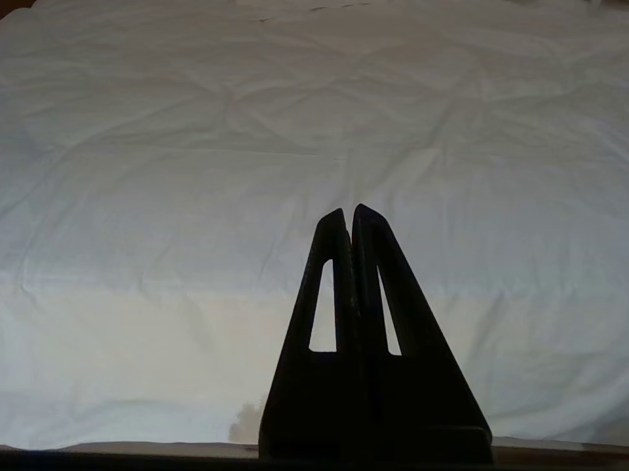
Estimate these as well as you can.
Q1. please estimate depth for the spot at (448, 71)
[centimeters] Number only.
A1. 56.0

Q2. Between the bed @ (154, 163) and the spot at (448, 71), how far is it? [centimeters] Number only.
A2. 39.0

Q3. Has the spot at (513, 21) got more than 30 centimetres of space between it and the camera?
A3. Yep

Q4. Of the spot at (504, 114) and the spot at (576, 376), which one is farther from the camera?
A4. spot at (504, 114)

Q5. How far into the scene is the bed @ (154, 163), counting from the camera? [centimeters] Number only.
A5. 42.1

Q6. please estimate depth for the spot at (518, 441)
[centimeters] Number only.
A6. 43.9

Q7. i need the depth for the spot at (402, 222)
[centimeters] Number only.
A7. 36.2

